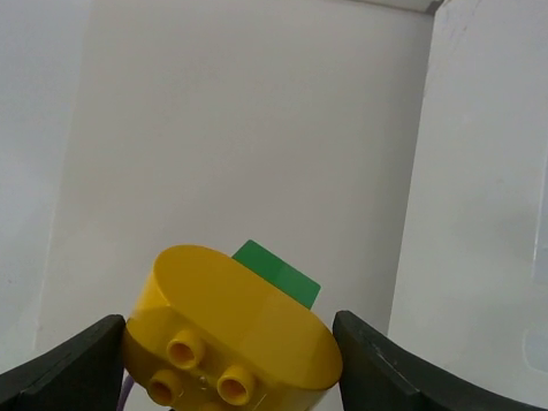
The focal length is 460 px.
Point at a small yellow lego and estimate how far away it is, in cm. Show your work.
Location: (226, 345)
Edge pixels: (147, 279), (317, 401)
Size in pixels = sqrt((317 - 147)**2 + (401 - 279)**2) = 209 px
Actual size ~ 5.6 cm
Distance = focal length * actual size / size in pixels = 460 * 5.6 / 209 = 12.3 cm
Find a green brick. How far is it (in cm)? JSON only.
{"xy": [307, 292], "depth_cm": 16.0}
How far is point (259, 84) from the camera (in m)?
0.742
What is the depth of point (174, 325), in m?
0.119
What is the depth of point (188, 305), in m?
0.120
